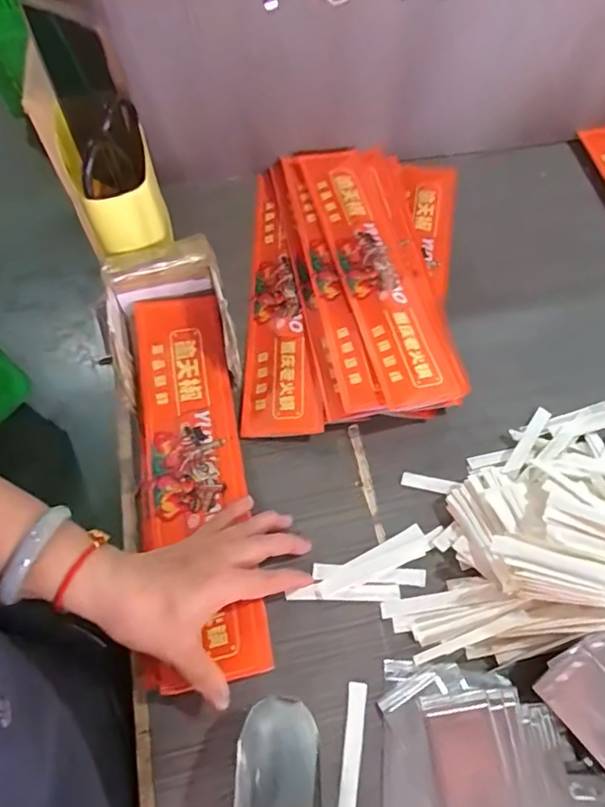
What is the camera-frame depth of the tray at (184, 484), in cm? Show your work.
Opposite edges: (175, 242), (228, 679)
Physical span parallel to the image plane ≈ 37.3 cm
Span in pixels = sqrt((228 - 175)^2 + (679 - 242)^2) = 440 px
Focal length ≈ 550 px
Distance from the camera = focal length * physical span / span in pixels = 550 * 37.3 / 440 = 46.6 cm
